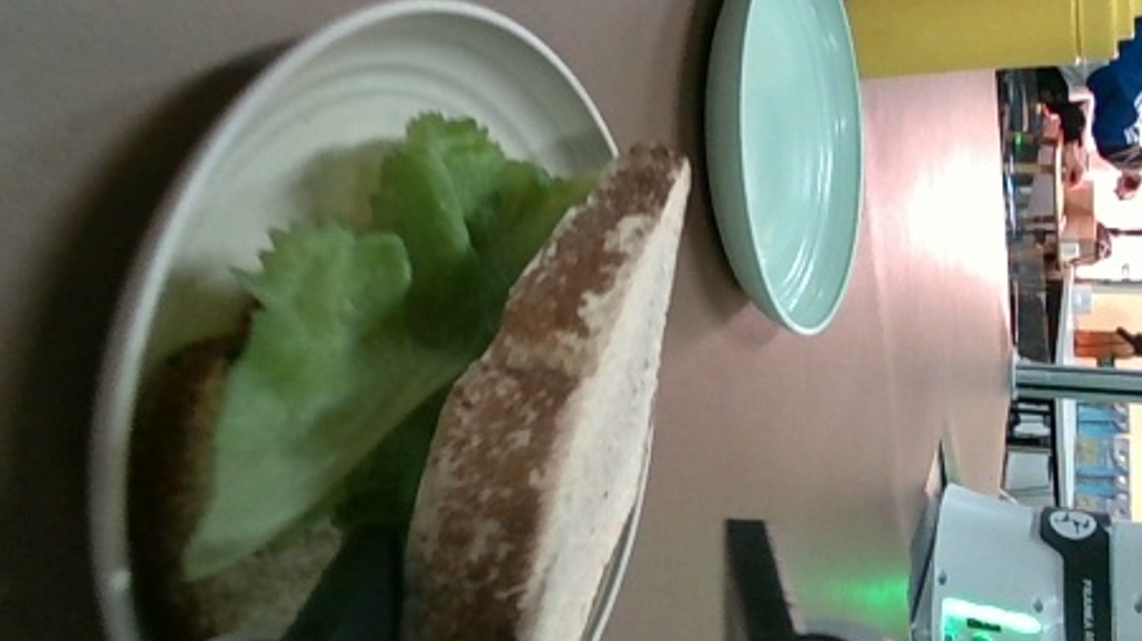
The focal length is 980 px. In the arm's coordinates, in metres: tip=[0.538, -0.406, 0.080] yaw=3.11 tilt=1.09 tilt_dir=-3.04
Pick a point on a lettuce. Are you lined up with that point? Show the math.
Lettuce: at (370, 320)
Where the gripper would land if lowered straight down: (565, 569)
Error right in the picture ≈ 0.006 m (as if seen from straight overhead; perspective puts the point's pixel left of the landing spot)
Error up in the picture ≈ 0.040 m
Picture right, in the arm's axes = (cos(yaw), sin(yaw)) = (cos(3.11), sin(3.11)) = (-1.000, 0.032)
Picture up, in the arm's axes = (-sin(yaw), cos(yaw)) = (-0.032, -1.000)
Move = error right × picture right + error up × picture up = 0.006 × (-1.000, 0.032) + 0.040 × (-0.032, -1.000) = (-0.007, -0.040) m
Target = tip + move = (0.538, -0.406) + (-0.007, -0.040) = (0.531, -0.446) m
Length of the move = √((-0.007)² + (-0.040)²) = 0.041 m
Lined up (within 0.02 m)? 0.041 ≥ 0.02, so no
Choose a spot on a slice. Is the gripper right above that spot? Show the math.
Slice: at (533, 477)
Where the gripper would land if lowered straight down: (565, 569)
Error right in the picture ≈ -0.021 m
Error up in the picture ≈ 0.020 m
Picture right, in the arm's axes = (cos(yaw), sin(yaw)) = (cos(3.11), sin(3.11)) = (-1.000, 0.032)
Picture up, in the arm's axes = (-sin(yaw), cos(yaw)) = (-0.032, -1.000)
Move = error right × picture right + error up × picture up = -0.021 × (-1.000, 0.032) + 0.020 × (-0.032, -1.000) = (0.020, -0.021) m
Target = tip + move = (0.538, -0.406) + (0.020, -0.021) = (0.558, -0.427) m
Length of the move = √(0.020² + (-0.021)²) = 0.029 m
Lined up (within 0.02 m)? 0.029 ≥ 0.02, so no
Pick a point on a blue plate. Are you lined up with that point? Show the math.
Blue plate: at (781, 92)
Where the gripper would land if lowered straight down: (565, 569)
Error right in the picture ≈ 0.364 m
Error up in the picture ≈ 0.128 m
Picture right, in the arm's axes = (cos(yaw), sin(yaw)) = (cos(3.11), sin(3.11)) = (-1.000, 0.032)
Picture up, in the arm's axes = (-sin(yaw), cos(yaw)) = (-0.032, -1.000)
Move = error right × picture right + error up × picture up = 0.364 × (-1.000, 0.032) + 0.128 × (-0.032, -1.000) = (-0.368, -0.116) m
Target = tip + move = (0.538, -0.406) + (-0.368, -0.116) = (0.170, -0.522) m
Length of the move = √((-0.368)² + (-0.116)²) = 0.386 m
Lined up (within 0.02 m)? 0.386 ≥ 0.02, so no
